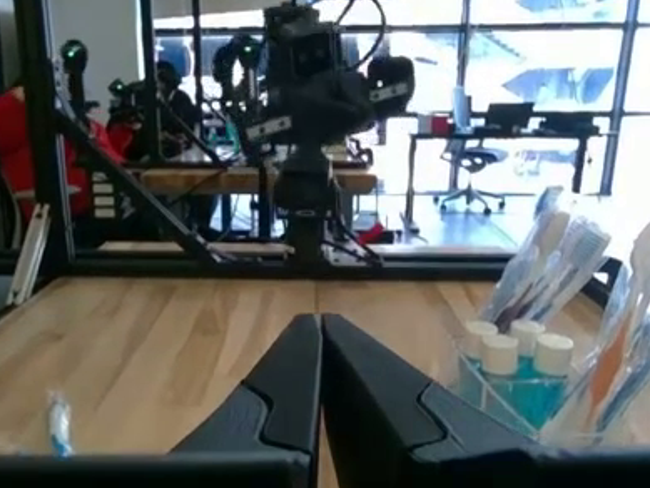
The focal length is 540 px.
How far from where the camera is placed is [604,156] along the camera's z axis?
4252 mm

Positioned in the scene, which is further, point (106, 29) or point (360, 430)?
point (106, 29)

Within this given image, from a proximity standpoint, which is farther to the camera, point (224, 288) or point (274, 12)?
point (224, 288)

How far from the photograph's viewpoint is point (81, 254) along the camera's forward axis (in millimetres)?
790

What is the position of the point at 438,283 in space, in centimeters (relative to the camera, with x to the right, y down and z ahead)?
(15.3, 5.4, 76.0)

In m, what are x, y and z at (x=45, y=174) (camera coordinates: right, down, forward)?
(-0.382, -0.095, 0.714)

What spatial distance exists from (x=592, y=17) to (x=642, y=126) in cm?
88.9

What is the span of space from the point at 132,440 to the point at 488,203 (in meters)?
4.061

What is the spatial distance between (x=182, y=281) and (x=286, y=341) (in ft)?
2.241

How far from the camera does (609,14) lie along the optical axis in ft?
13.857

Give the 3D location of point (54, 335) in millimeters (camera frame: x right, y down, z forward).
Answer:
(-295, 99, 567)

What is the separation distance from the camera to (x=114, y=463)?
3.4cm

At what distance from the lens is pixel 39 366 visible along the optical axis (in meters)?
0.502

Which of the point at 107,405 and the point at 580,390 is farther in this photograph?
the point at 107,405

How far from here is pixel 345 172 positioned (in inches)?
70.23

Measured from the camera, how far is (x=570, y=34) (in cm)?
428.0

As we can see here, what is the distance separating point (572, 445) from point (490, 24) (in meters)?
4.496

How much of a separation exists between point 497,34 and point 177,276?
4.205m

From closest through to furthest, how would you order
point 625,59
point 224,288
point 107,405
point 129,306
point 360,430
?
point 360,430
point 107,405
point 129,306
point 224,288
point 625,59

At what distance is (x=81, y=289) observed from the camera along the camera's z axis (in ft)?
2.312

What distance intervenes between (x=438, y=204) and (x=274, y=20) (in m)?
3.735

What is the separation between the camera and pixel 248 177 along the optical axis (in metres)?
1.707

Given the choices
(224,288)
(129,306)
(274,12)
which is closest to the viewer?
(274,12)
